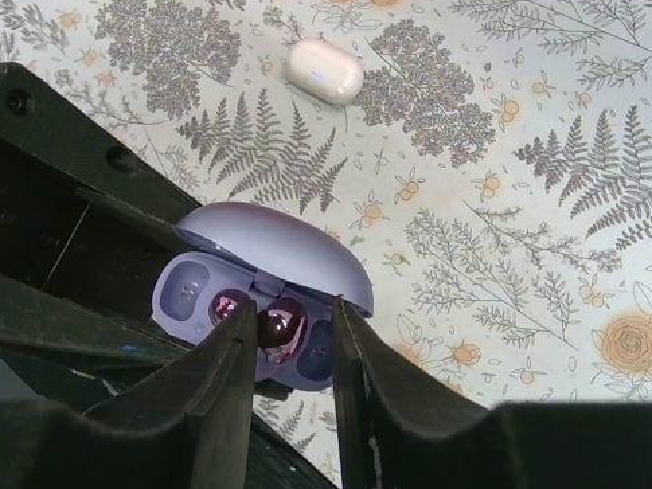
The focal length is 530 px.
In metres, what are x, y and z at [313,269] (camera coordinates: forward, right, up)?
(0.145, -0.003, -0.007)

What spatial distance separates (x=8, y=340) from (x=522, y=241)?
35.7cm

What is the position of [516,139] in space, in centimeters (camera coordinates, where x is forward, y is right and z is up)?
(41.2, 14.6, 8.1)

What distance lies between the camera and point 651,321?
39.0 centimetres

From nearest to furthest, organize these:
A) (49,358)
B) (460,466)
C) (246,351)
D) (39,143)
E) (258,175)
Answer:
(460,466), (246,351), (39,143), (49,358), (258,175)

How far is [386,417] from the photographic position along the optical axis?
71 millimetres

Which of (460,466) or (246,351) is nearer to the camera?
(460,466)

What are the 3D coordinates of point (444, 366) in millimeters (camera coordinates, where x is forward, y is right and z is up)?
(419, 92, -95)

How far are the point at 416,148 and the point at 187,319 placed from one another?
307 mm

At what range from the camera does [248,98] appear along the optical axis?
17.99 inches

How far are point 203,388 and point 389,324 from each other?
1.162ft

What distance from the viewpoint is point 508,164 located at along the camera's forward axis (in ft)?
1.35

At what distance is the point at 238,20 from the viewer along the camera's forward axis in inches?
18.12

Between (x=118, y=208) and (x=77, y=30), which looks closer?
(x=118, y=208)

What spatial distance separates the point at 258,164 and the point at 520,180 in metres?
0.21

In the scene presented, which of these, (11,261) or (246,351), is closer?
(246,351)

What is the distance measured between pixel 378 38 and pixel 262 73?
4.01 inches

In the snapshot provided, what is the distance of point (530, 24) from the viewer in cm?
41.1

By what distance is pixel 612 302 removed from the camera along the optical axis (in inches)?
15.57

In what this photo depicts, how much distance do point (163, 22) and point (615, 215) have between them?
16.25 inches

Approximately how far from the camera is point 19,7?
509 millimetres

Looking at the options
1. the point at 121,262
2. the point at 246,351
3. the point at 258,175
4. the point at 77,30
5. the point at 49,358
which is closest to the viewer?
the point at 246,351

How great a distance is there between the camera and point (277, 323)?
0.519ft
